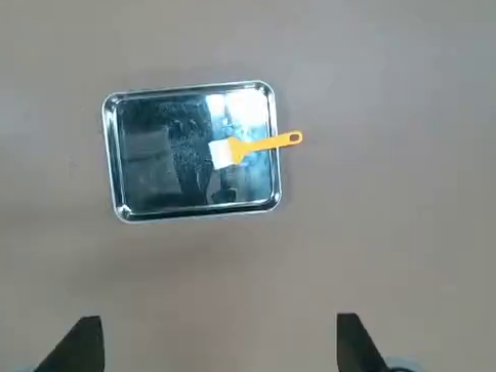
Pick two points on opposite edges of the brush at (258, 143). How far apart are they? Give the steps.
Real size ≈ 14.6 cm
Edges: (211, 156), (301, 133)
Size in the image = √((301 − 211)² + (156 − 133)²) = 93 px
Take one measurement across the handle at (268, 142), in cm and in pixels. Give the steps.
Real size ≈ 8.5 cm
Edges: (248, 146), (301, 136)
Size in the image = √((301 − 248)² + (146 − 136)²) = 54 px
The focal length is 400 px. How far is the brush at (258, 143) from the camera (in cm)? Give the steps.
Distance from the camera = focal length × real size ÷ size in the image = 400 × 14.6 ÷ 93 = 62.8 cm
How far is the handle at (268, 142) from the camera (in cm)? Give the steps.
Distance from the camera = focal length × real size ÷ size in the image = 400 × 8.5 ÷ 54 = 63.0 cm
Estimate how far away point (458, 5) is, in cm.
61.2
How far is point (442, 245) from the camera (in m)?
0.656
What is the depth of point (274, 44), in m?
0.616
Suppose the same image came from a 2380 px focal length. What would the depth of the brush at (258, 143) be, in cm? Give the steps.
Distance from the camera = focal length × real size ÷ size in the image = 2380 × 14.6 ÷ 93 = 373.6 cm
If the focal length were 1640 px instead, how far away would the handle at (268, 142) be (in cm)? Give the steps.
Distance from the camera = focal length × real size ÷ size in the image = 1640 × 8.5 ÷ 54 = 258.1 cm
